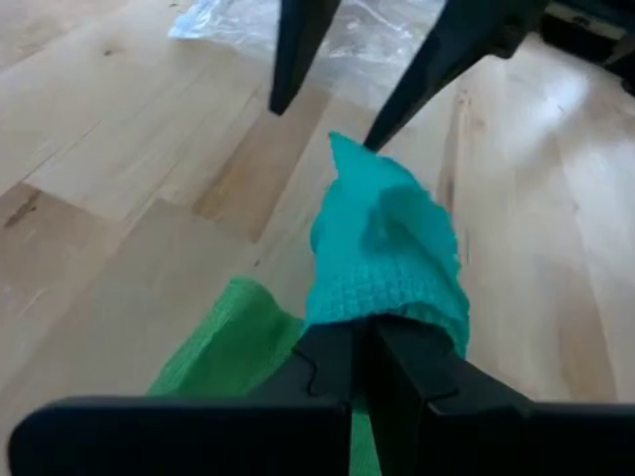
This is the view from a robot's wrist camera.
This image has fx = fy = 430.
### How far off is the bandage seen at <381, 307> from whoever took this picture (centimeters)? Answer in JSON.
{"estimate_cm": 8.7}

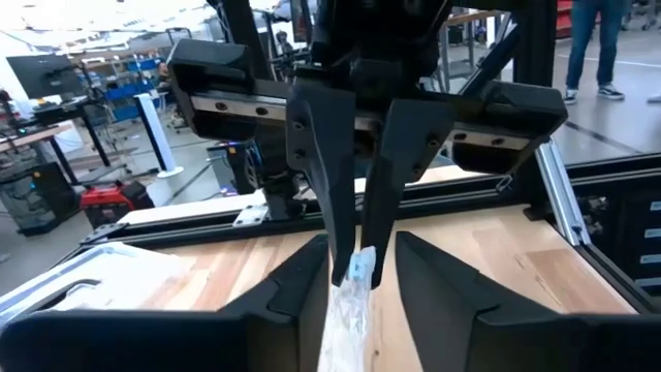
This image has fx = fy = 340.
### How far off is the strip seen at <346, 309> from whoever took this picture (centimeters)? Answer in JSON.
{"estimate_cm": 12.7}

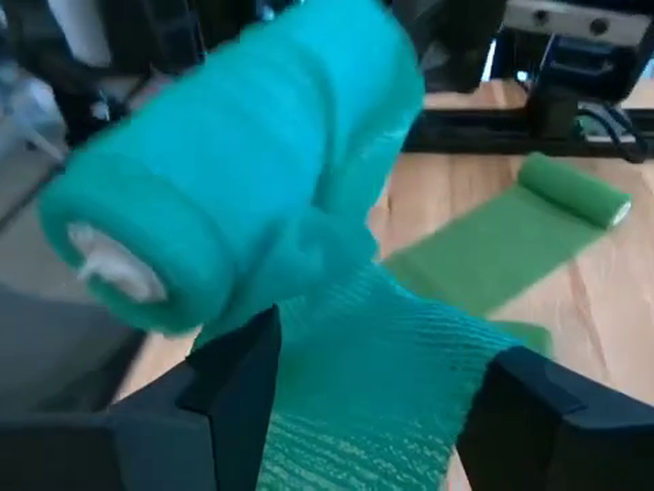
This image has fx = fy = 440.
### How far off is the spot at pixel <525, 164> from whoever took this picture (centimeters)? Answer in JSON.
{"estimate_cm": 46.4}

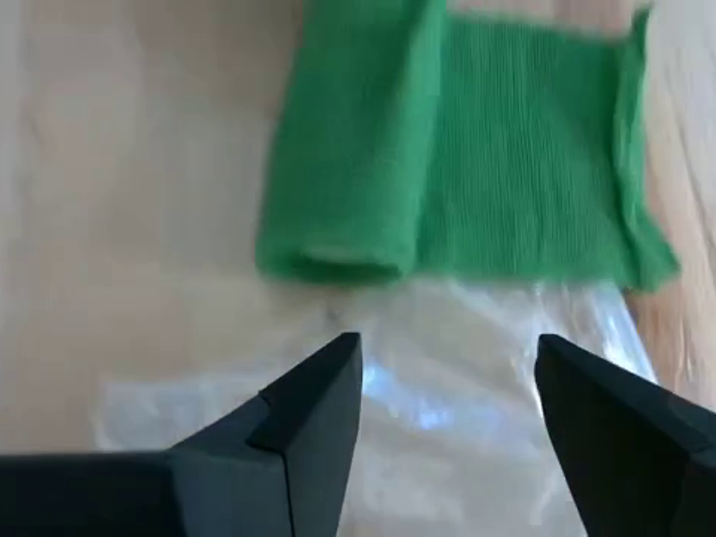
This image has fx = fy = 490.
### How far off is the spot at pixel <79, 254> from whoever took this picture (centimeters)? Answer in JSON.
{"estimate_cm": 14.3}

